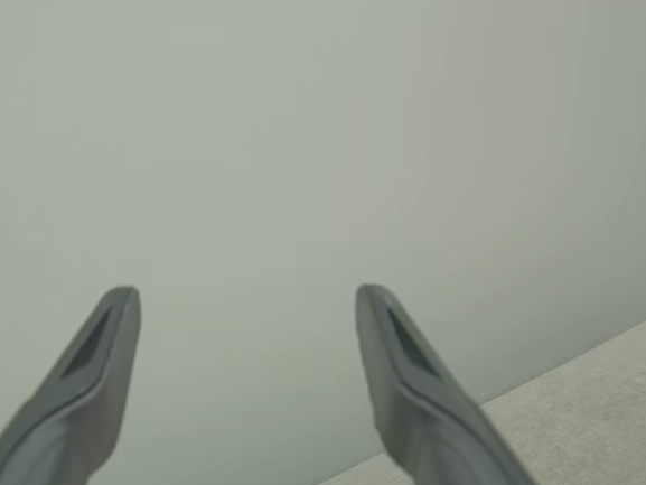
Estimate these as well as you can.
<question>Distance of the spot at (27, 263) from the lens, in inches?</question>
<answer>18.3 inches</answer>
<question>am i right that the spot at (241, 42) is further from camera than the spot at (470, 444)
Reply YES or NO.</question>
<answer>YES</answer>
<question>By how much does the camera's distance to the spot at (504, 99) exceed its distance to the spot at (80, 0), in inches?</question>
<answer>8.2 inches</answer>
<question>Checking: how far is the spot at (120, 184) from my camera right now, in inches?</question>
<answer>19.2 inches</answer>
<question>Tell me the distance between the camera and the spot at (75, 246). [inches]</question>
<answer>18.9 inches</answer>
